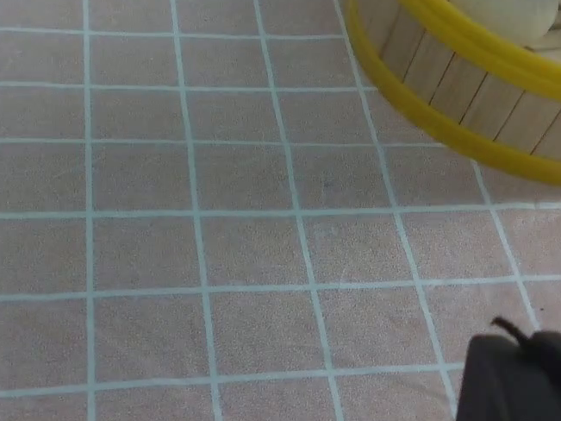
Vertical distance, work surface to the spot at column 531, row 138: 25 mm
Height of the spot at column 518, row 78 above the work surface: 55 mm
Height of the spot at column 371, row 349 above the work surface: 0 mm
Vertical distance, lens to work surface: 287 mm
